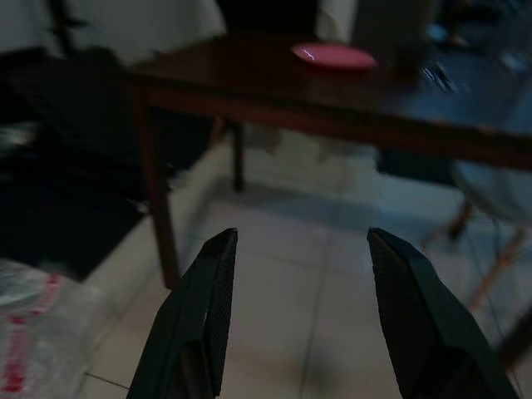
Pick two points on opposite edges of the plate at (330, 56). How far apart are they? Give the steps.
Physical size ≈ 21.3 cm
Edge pixels: (293, 52), (375, 61)
Size in the image = √((375 - 293)² + (61 - 52)²) = 82 px
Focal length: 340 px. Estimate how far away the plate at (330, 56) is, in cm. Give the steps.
Depth = focal length × physical size / size in the image = 340 × 21.3 / 82 = 88.3 cm
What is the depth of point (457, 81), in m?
0.782
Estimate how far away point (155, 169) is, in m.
0.790
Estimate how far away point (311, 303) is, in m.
1.012
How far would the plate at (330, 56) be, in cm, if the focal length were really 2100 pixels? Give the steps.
Depth = focal length × physical size / size in the image = 2100 × 21.3 / 82 = 545.5 cm
